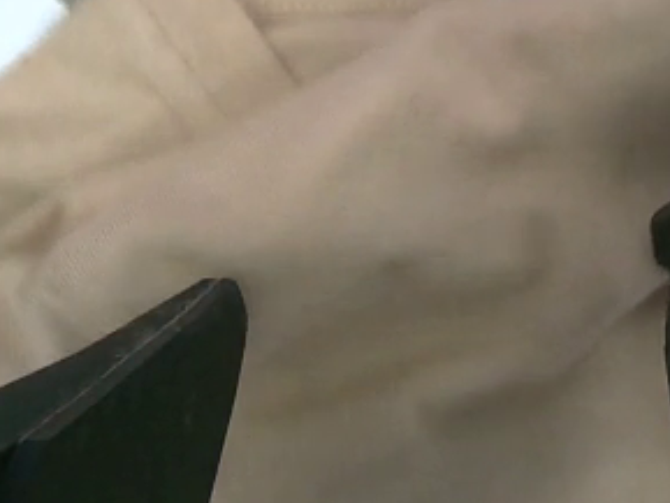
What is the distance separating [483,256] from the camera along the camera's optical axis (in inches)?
6.81

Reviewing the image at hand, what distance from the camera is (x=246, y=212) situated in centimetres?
16.0

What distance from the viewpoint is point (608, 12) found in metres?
0.165

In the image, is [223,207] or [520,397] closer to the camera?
[223,207]

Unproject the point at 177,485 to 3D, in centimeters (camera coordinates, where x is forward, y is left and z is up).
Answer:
(12.6, 2.0, -3.0)

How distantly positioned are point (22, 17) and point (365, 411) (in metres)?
0.114

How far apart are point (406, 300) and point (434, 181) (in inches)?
0.90

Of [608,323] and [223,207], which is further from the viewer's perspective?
[608,323]

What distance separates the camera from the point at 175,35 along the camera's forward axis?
0.194 metres

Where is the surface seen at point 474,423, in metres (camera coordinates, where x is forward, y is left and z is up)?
(0.184, -0.028, -0.034)

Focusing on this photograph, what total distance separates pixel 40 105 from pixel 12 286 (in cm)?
4.5

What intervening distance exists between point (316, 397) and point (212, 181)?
46mm

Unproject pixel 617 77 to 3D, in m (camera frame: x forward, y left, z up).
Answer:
(0.166, -0.054, 0.033)

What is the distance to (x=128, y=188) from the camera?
18.0cm

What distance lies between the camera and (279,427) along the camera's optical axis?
0.176 m

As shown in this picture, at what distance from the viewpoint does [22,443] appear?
9.0 cm

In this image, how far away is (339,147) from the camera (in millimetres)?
163

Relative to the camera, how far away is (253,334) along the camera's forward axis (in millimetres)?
166

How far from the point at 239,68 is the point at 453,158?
0.055 m

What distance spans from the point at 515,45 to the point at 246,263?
64 millimetres

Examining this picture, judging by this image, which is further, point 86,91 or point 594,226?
point 86,91
